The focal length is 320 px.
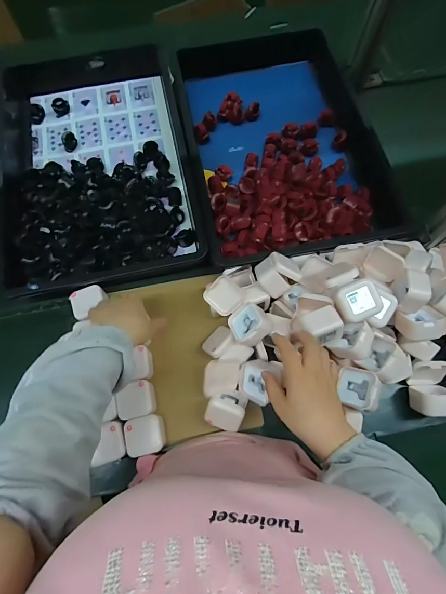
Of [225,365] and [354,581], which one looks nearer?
[354,581]

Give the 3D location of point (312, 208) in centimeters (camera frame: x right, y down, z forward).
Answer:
(16.8, -16.6, 59.8)

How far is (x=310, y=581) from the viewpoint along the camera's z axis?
0.17 meters

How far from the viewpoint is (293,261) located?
54.9 centimetres

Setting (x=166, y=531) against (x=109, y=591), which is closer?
(x=109, y=591)

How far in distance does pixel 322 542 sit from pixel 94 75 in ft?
3.04

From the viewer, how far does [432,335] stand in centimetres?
48.6

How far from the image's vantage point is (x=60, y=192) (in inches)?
25.02

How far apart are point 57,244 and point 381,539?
615 millimetres

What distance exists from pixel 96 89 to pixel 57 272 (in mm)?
473

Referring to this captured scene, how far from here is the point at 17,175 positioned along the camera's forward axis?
0.65 metres

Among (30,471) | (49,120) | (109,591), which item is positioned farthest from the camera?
(49,120)

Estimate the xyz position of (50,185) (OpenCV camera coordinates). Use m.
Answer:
(-0.346, -0.224, 0.639)

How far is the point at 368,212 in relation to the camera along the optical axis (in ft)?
2.07

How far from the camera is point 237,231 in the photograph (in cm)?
61.4

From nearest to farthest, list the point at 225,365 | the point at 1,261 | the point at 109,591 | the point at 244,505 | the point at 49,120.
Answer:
the point at 109,591, the point at 244,505, the point at 225,365, the point at 1,261, the point at 49,120

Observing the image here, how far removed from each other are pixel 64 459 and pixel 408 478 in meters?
0.34

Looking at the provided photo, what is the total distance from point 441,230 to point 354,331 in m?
0.26

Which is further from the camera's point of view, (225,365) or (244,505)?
(225,365)

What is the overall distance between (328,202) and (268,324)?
11.06 inches

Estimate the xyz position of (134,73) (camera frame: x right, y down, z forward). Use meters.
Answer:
(-0.204, -0.516, 0.737)

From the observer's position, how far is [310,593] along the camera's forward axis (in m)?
0.17

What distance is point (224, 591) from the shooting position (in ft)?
0.54
